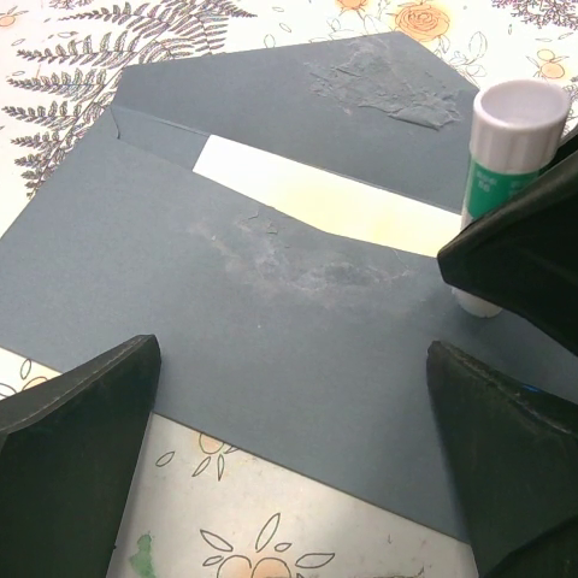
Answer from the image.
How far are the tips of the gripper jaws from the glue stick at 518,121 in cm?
8.8
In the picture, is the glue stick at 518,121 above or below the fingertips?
above
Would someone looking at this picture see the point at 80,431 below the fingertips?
yes
